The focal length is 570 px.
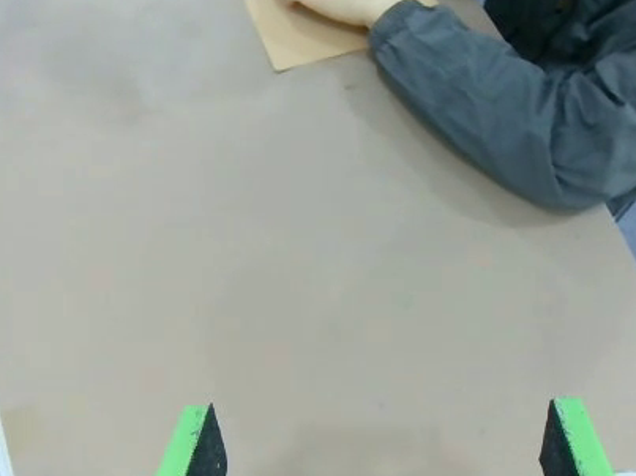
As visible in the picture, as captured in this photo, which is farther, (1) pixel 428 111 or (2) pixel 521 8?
(2) pixel 521 8

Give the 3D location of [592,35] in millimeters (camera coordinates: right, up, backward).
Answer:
(284, 219, -532)

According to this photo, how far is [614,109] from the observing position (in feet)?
1.344

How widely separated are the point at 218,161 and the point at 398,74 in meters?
0.186

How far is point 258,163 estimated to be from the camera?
0.529 meters

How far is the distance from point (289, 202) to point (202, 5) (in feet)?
0.921

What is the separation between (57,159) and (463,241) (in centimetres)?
40.2

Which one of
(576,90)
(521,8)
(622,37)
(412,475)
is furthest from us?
(521,8)

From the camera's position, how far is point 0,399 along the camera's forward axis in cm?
44.0

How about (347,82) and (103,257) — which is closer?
(103,257)

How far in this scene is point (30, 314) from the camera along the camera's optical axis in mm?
472

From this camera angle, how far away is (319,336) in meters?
0.461

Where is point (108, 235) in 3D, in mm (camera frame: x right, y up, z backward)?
(-192, 3, -501)

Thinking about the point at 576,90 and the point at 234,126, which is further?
the point at 234,126

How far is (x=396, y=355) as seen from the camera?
454mm

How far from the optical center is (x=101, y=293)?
47.9 centimetres

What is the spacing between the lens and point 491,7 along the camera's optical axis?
2.424 feet

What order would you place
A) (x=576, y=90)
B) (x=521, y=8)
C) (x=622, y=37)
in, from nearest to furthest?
1. (x=576, y=90)
2. (x=622, y=37)
3. (x=521, y=8)

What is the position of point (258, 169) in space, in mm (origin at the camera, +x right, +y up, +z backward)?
(-56, 63, -526)

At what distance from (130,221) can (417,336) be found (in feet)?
0.901

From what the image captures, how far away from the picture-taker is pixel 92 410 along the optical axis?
43.8cm

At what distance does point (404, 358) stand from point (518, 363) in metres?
0.096

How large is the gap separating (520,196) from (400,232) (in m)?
0.122
